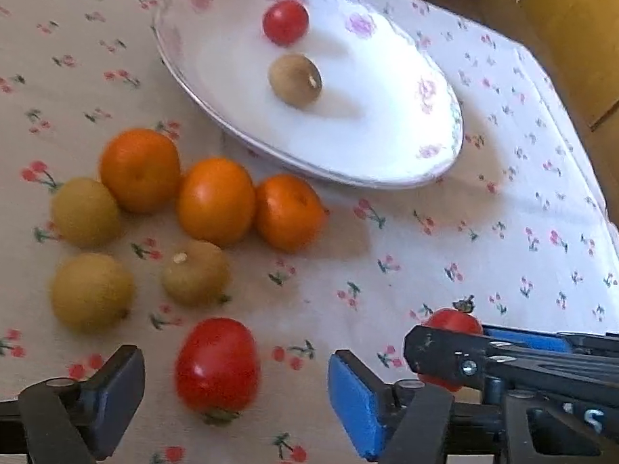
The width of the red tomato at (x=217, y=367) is 29 millimetres.
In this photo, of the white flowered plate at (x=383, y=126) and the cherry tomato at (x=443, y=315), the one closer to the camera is the cherry tomato.
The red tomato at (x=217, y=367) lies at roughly 162 millimetres from the camera.
